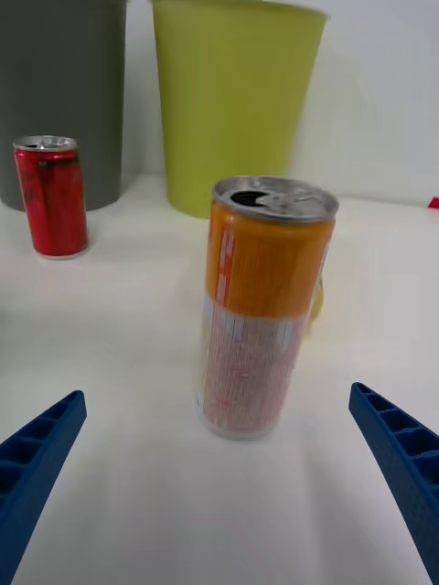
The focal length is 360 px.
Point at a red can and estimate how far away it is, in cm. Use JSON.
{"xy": [50, 196], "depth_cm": 31.4}
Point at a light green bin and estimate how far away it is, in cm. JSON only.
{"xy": [234, 96], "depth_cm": 37.8}
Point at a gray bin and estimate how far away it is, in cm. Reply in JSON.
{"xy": [60, 91], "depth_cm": 36.5}
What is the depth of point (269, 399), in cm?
18.3
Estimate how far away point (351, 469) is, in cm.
19.4
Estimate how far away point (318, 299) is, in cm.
25.6
